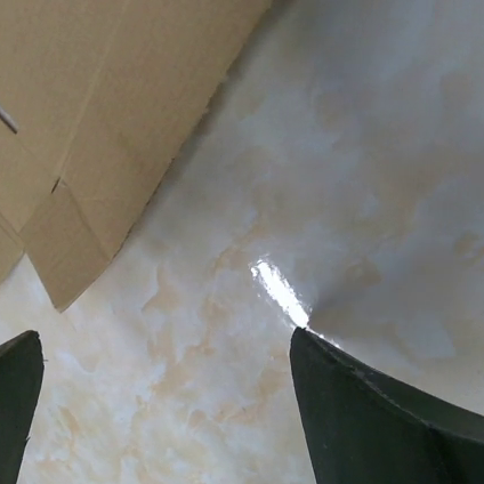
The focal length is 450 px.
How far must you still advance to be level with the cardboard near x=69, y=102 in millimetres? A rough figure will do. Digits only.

88

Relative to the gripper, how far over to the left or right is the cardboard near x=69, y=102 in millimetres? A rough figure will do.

40 left

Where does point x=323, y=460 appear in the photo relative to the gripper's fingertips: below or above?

below

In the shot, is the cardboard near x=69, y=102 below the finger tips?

no

